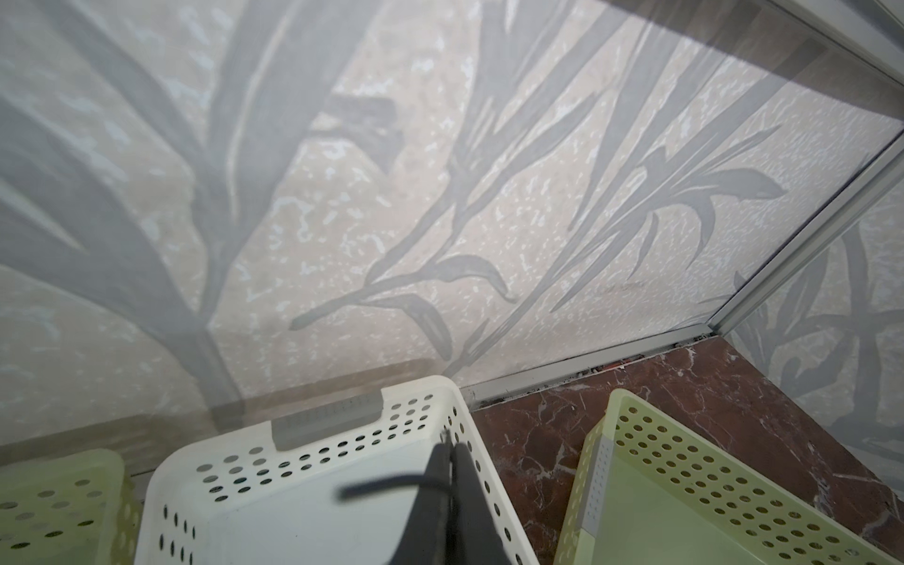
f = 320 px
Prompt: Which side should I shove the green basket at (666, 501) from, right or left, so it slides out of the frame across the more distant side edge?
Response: right

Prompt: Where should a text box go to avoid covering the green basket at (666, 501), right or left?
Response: left

